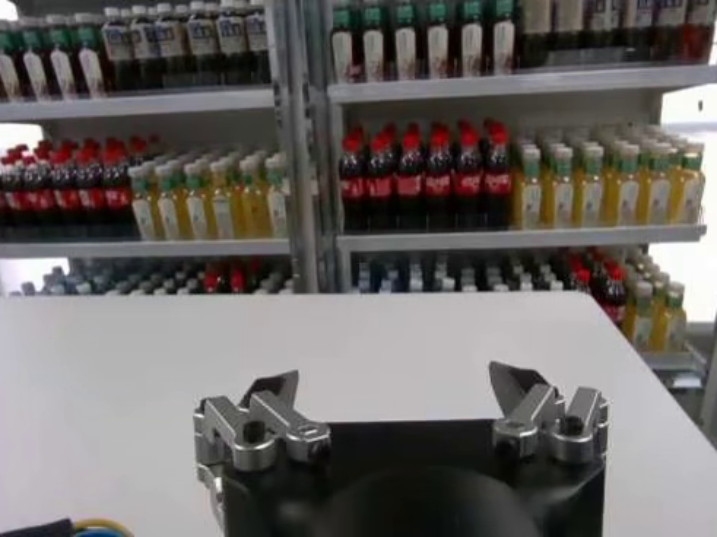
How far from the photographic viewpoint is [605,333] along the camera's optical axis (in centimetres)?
52.9

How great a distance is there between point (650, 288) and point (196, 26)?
125.1 centimetres

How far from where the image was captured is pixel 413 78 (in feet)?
3.639

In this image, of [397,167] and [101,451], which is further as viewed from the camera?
[397,167]

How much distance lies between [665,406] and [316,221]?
837mm

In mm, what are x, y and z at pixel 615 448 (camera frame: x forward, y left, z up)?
(364, -203, -142)

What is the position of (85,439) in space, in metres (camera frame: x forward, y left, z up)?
(0.430, 0.239, -0.151)

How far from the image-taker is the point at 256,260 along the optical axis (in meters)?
1.436

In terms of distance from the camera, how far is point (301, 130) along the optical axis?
3.410 feet

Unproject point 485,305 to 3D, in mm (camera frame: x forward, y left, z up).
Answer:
(622, -168, -49)

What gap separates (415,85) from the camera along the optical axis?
1072 millimetres

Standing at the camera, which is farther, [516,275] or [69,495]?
[516,275]

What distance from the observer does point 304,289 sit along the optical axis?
115.9 centimetres

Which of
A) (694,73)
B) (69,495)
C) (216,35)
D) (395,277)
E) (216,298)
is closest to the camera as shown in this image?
(69,495)

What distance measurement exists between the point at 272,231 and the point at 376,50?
19.87 inches

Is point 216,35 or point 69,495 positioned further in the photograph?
point 216,35

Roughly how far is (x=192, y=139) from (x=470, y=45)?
0.895 metres

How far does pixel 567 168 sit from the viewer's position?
3.569ft

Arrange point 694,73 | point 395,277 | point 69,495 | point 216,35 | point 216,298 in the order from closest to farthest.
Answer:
point 69,495, point 216,298, point 694,73, point 216,35, point 395,277

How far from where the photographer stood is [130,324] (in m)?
0.642

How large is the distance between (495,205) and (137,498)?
988mm

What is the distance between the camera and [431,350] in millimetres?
527

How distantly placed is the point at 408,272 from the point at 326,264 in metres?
0.282
